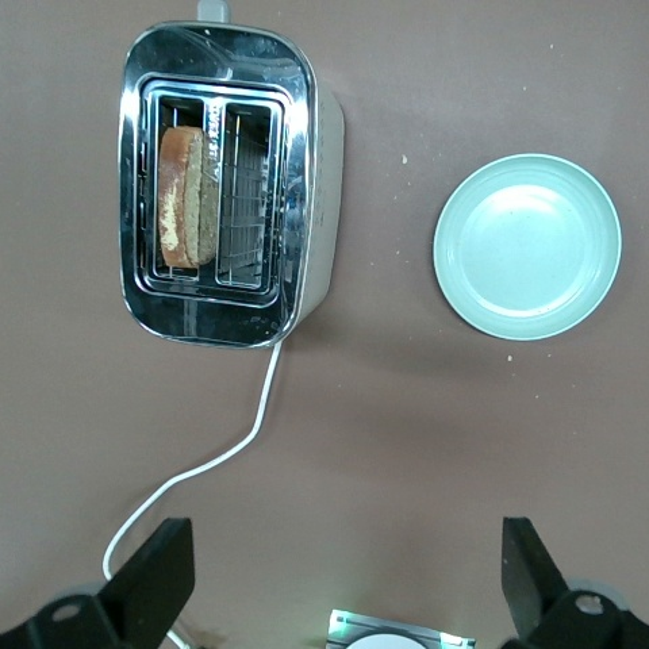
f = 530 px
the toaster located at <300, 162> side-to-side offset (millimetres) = 53 to the left
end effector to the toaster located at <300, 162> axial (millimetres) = 249
